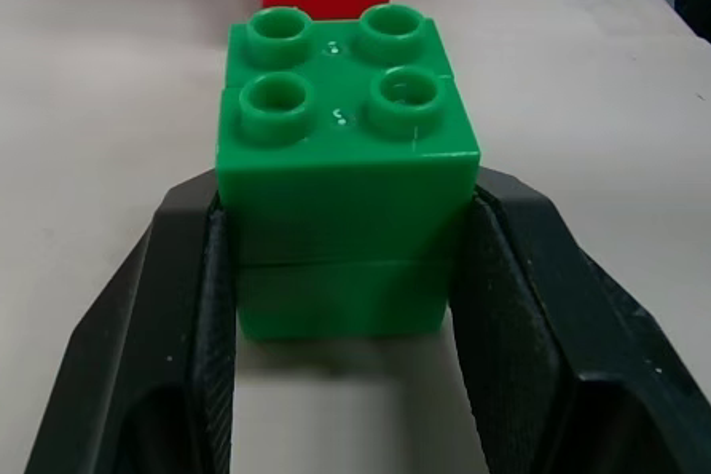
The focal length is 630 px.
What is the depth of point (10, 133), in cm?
12.6
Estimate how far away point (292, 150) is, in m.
0.080
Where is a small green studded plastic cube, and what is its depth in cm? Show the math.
Position in the image: (348, 155)
Endpoints: (218, 137), (473, 132)
Span in the image = √((473 − 218)² + (137 − 132)²) = 255 px
True span ≈ 3.3 cm
Distance from the camera = focal length × true span / span in the image = 630 × 3.3 / 255 = 8.2 cm
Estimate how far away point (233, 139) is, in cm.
8.3
